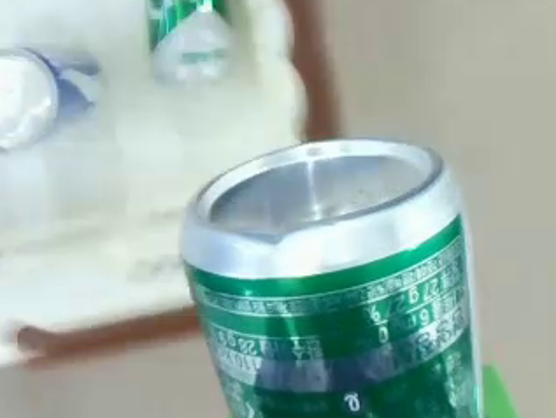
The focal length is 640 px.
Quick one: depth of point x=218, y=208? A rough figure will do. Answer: ~11 centimeters.
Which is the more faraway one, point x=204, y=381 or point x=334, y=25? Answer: Point x=204, y=381.
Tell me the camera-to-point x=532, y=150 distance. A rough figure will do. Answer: ~47 centimeters.
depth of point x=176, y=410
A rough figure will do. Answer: ~50 centimeters.
